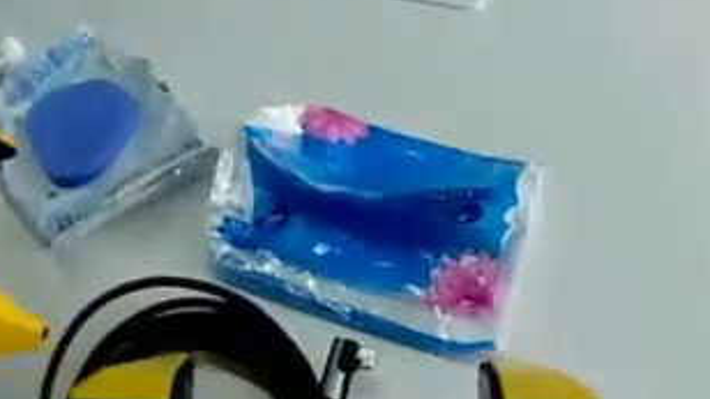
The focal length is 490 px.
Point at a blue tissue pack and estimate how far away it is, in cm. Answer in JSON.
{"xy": [379, 229], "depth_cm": 20.6}
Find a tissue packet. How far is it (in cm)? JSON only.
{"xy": [162, 157], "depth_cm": 25.4}
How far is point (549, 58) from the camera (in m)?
0.316
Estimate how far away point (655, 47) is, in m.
0.324
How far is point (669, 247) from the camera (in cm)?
19.1
